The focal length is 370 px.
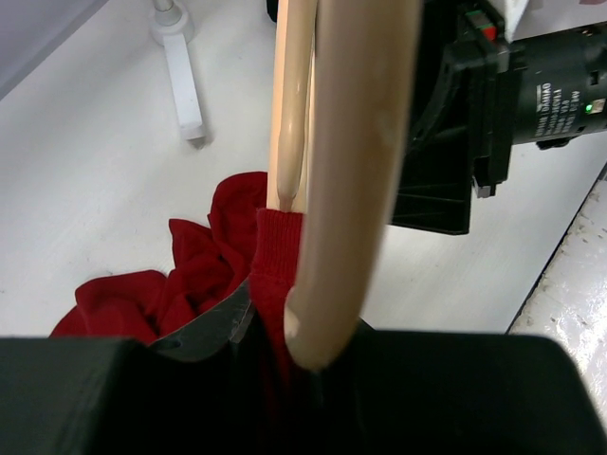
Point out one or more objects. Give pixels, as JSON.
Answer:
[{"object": "hanger", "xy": [351, 171]}]

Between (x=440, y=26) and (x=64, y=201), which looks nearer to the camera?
(x=440, y=26)

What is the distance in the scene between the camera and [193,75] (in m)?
0.51

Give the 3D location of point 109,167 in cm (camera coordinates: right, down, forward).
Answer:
(-24.5, -8.6, 47.4)

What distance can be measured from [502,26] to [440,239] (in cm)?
31.6

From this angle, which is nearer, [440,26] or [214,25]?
[440,26]

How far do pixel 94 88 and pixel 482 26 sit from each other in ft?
1.66

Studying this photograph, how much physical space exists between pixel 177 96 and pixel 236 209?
0.572ft

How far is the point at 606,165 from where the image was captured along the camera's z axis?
47.6 cm

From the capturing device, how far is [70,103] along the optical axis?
496 millimetres

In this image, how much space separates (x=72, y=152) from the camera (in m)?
0.48

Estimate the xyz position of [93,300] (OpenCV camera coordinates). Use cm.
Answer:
(-23.2, 7.5, 41.4)

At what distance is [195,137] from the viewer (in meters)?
0.46

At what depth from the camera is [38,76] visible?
507 millimetres

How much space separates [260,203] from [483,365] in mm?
421

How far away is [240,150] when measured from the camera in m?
0.48

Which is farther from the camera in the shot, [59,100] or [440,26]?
[59,100]

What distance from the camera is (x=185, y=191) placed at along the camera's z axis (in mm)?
467
